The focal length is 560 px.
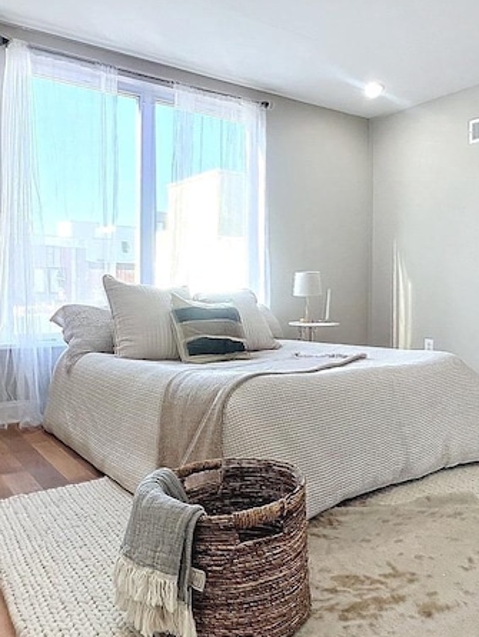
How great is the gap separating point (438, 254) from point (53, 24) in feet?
11.2

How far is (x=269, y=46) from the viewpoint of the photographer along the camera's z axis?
12.2 feet

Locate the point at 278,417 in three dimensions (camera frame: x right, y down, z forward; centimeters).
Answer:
(15, 35, 208)

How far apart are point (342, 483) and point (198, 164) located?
2.85 m

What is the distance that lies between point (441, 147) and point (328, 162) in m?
1.03

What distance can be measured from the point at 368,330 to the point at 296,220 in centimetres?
136

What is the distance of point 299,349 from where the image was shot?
3.51 meters

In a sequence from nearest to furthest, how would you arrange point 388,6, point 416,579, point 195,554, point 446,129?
point 195,554
point 416,579
point 388,6
point 446,129

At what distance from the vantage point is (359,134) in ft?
17.2

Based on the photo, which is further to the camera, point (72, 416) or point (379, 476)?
point (72, 416)

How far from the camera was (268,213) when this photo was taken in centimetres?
471

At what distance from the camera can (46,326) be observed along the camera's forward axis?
148 inches

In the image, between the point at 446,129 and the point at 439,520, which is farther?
the point at 446,129

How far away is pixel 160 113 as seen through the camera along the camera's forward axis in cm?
418

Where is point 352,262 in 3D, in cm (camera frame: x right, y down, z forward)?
(110, -56, 528)

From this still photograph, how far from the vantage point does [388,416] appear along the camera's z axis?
2.32m

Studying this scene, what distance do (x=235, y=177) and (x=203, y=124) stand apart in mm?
475

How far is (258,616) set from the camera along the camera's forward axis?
1.34m

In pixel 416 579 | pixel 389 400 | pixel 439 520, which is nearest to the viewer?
pixel 416 579

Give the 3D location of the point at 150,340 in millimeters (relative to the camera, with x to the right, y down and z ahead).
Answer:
(-487, 110, 3275)

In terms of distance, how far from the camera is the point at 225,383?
2169 mm

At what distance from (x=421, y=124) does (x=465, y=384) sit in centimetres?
305

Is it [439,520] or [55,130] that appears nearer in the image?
[439,520]
